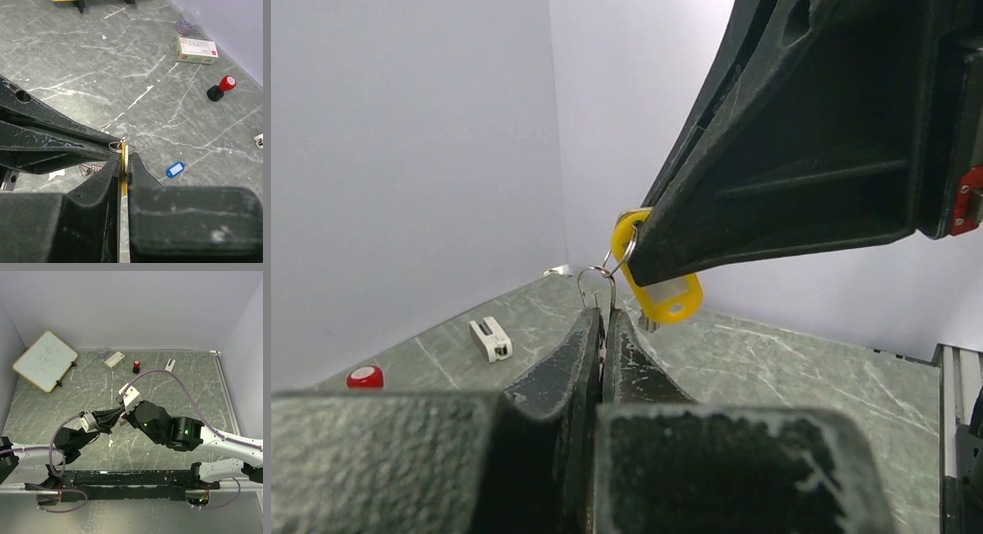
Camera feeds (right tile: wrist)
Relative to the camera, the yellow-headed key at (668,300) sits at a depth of 152 millimeters.
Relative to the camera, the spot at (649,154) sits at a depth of 790 millimeters.
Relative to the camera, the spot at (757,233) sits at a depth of 129 millimeters.
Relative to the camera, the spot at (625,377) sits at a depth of 91 millimeters.
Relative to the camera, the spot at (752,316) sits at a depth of 780 millimeters.
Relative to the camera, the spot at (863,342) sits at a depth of 686 millimeters.
